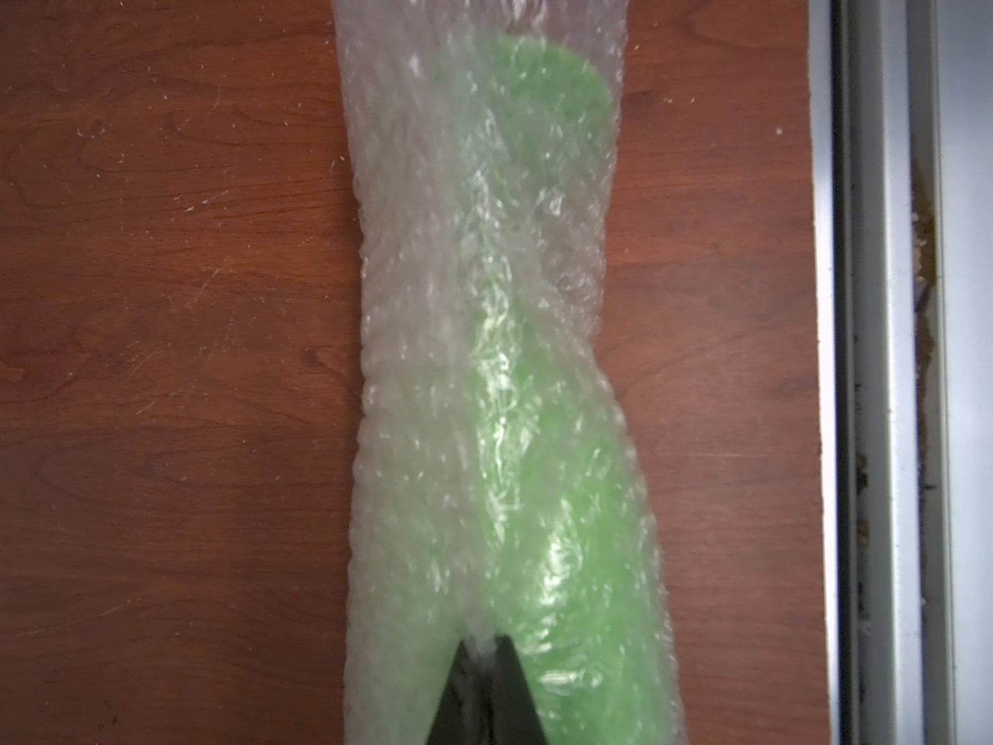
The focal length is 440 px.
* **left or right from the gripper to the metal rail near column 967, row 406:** right
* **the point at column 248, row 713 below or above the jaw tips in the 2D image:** below
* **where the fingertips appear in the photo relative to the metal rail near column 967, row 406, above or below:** below
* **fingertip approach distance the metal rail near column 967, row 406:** 7.6 centimetres
